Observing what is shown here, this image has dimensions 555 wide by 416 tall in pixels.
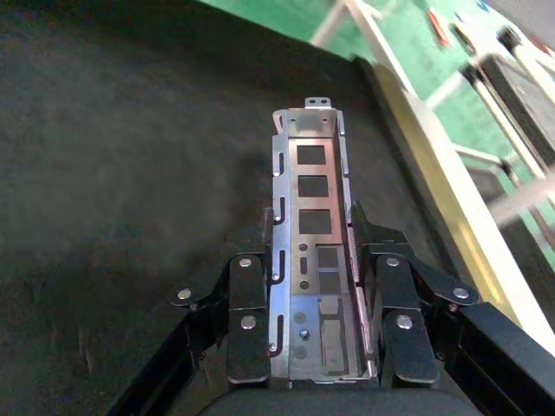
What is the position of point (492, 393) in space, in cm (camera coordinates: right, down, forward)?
(5.3, 4.6, 9.0)

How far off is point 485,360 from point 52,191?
200 millimetres

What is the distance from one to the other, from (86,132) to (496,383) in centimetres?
22.7

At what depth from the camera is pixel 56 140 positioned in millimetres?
207

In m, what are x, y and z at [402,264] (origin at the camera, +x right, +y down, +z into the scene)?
(0.039, 0.018, 0.115)

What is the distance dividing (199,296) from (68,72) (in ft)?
0.642

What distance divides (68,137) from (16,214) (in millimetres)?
55

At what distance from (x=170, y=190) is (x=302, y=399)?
0.180 metres

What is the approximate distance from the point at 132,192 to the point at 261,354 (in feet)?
0.514

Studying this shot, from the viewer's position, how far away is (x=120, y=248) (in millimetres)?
196

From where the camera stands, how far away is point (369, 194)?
0.344m

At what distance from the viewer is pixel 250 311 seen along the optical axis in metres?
0.099

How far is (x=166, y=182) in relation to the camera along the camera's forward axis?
0.232 m

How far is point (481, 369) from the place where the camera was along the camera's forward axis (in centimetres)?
9.2

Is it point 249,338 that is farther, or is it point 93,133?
point 93,133

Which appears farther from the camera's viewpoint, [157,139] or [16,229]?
[157,139]

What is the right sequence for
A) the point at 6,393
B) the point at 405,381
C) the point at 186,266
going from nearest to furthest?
the point at 405,381
the point at 6,393
the point at 186,266

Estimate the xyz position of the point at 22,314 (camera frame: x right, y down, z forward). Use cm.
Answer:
(-10.7, 4.5, 16.1)

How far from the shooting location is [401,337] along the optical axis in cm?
8.9

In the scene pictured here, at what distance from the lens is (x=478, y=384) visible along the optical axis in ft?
0.310

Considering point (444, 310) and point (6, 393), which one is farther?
point (6, 393)

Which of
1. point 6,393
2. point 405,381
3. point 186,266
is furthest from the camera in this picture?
point 186,266

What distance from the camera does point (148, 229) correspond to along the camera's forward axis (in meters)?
0.210
